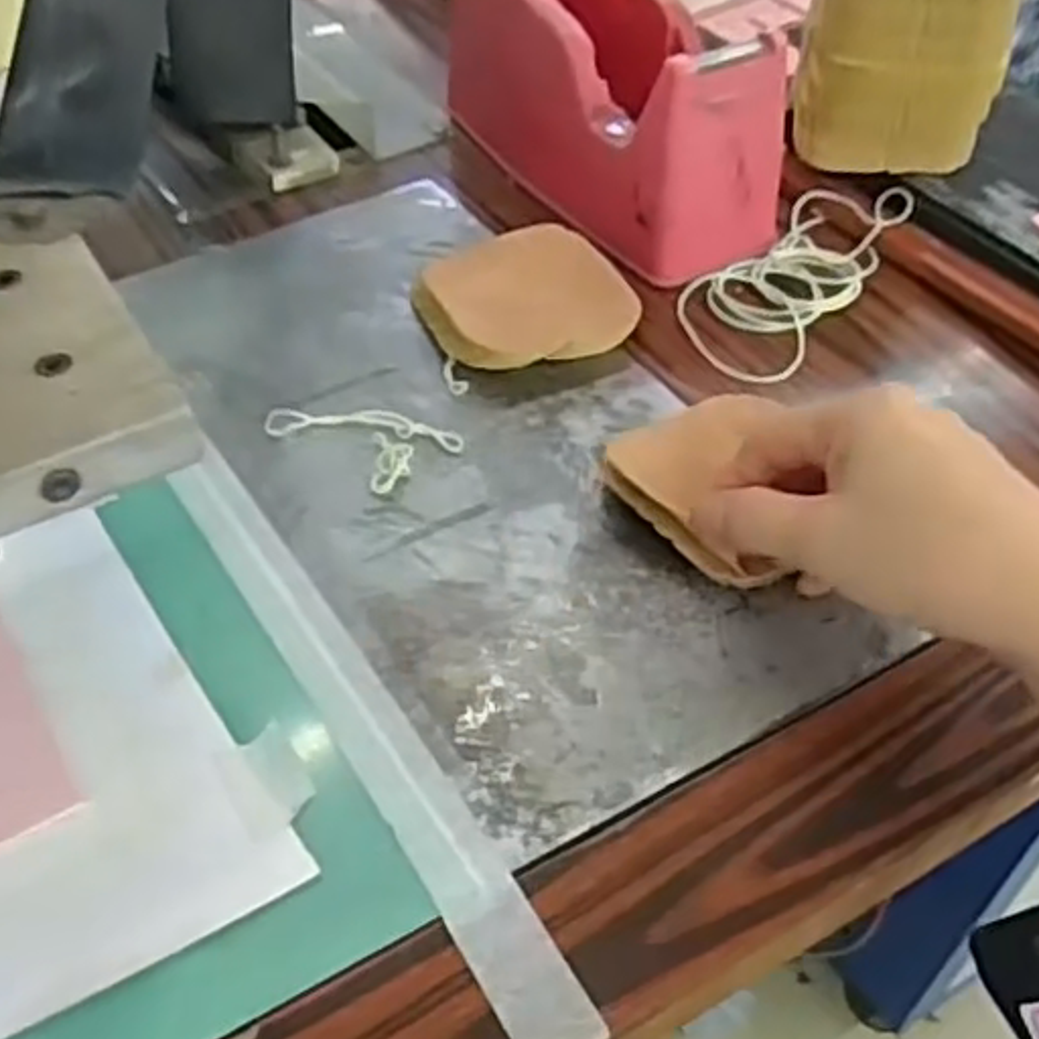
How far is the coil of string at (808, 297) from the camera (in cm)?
52.4
